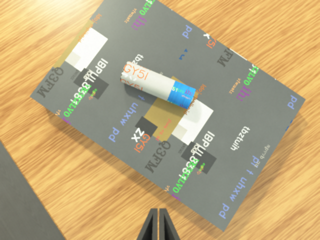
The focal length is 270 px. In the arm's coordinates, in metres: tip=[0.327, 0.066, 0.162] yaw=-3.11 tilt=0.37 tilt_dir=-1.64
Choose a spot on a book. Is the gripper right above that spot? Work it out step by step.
Book: pixel (160, 131)
Where the gripper would land: (153, 188)
Gap right in the picture ≈ 0.006 m
Gap up in the picture ≈ 0.058 m
Picture right, in the arm's axes = (cos(yaw), sin(yaw)) = (cos(-3.11), sin(-3.11)) = (-1.000, -0.032)
Picture up, in the arm's axes = (-sin(yaw), cos(yaw)) = (0.032, -1.000)
Move = gap right * picture right + gap up * picture up = 0.006 * (-1.000, -0.032) + 0.058 * (0.032, -1.000) = (-0.004, -0.058) m
Goal = tip + move = (0.327, 0.066) + (-0.004, -0.058) = (0.323, 0.008) m
Distance to move = sqrt((-0.004)^2 + (-0.058)^2) = 0.058 m
Lined up (within 0.02 m)? 0.058 >= 0.02, so no
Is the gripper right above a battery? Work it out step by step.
Battery: pixel (157, 85)
Where the gripper would land: (153, 188)
Gap right in the picture ≈ 0.003 m
Gap up in the picture ≈ 0.099 m
Picture right, in the arm's axes = (cos(yaw), sin(yaw)) = (cos(-3.11), sin(-3.11)) = (-1.000, -0.032)
Picture up, in the arm's axes = (-sin(yaw), cos(yaw)) = (0.032, -1.000)
Move = gap right * picture right + gap up * picture up = 0.003 * (-1.000, -0.032) + 0.099 * (0.032, -1.000) = (0.000, -0.099) m
Goal = tip + move = (0.327, 0.066) + (0.000, -0.099) = (0.327, -0.033) m
Distance to move = sqrt(0.000^2 + (-0.099)^2) = 0.099 m
Lined up (within 0.02 m)? 0.099 >= 0.02, so no
